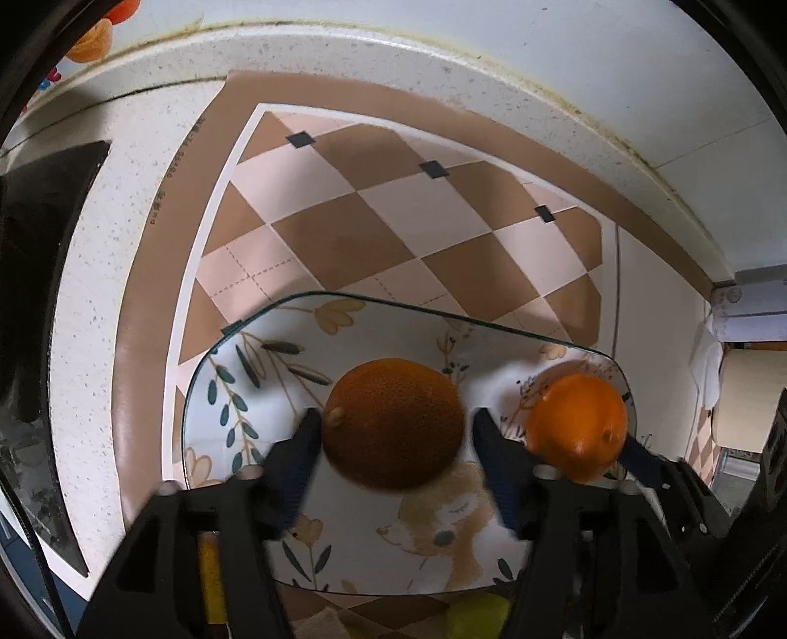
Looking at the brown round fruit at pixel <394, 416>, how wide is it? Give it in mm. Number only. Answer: 47
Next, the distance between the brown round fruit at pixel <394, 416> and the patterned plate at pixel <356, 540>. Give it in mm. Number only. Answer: 103
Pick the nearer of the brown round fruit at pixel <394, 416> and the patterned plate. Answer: brown round fruit
